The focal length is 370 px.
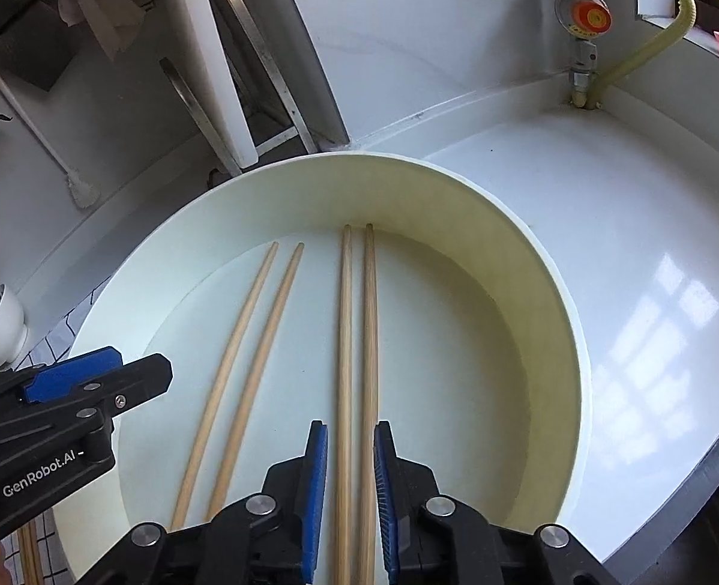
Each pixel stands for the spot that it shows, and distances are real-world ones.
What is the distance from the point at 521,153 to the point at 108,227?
0.542m

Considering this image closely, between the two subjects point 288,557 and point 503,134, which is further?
point 503,134

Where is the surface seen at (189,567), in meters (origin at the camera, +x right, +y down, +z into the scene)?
(-0.036, 0.055, 0.054)

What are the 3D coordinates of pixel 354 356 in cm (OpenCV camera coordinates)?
(-0.2, 3.4, 19.6)

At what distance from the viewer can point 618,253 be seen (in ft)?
0.723

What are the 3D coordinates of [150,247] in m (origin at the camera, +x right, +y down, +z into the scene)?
(-0.148, -0.037, 0.235)

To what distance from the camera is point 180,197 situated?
43.1 cm

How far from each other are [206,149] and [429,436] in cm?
48.3

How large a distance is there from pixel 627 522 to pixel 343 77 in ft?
1.144

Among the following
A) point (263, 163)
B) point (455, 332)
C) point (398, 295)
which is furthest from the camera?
point (263, 163)

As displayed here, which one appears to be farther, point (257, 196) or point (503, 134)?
point (503, 134)

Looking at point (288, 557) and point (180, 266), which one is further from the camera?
point (180, 266)

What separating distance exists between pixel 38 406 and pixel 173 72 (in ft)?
0.877

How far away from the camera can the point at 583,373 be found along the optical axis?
0.105m

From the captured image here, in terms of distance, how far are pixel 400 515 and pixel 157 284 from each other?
0.806 feet

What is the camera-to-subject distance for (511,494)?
0.136 metres

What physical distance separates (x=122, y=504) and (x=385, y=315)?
0.211 m

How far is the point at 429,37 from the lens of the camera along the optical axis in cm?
25.9

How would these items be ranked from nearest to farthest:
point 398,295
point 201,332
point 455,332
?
point 455,332 → point 398,295 → point 201,332

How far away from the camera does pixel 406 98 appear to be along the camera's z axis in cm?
29.4

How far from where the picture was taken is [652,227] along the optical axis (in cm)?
22.5

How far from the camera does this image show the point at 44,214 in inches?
15.39

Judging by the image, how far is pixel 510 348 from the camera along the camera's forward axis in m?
0.178
